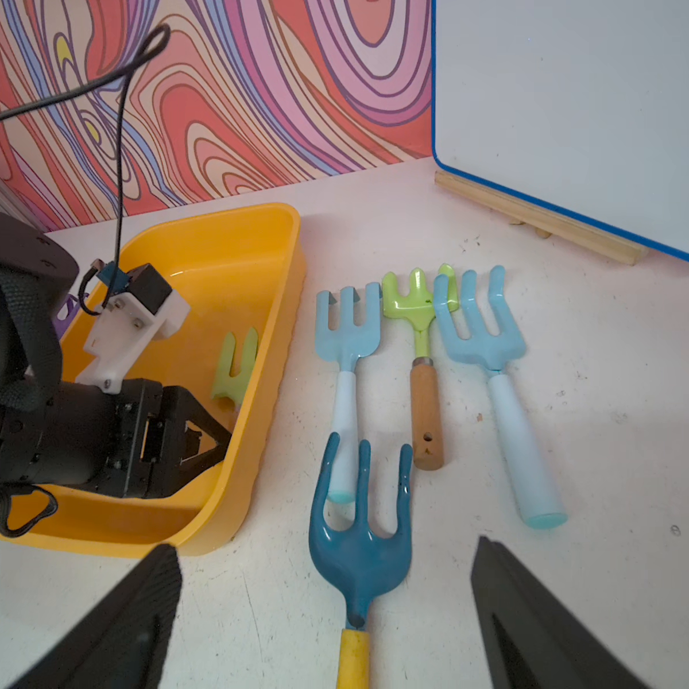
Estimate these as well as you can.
Q1. tool tip to the wooden stand near (620, 250), in tool frame
A1. 0.231 m right, 0.012 m up and 0.251 m forward

Q2. Sideways, where's the whiteboard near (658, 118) compared to the fingertips?
A2. 0.219 m right

Q3. Looking down the gripper's axis, how far ahead of the tips is the whiteboard?
A3. Approximately 0.237 m

Q4. Looking through the wrist camera, do I go up or down to face the whiteboard head-on?
A4. Up

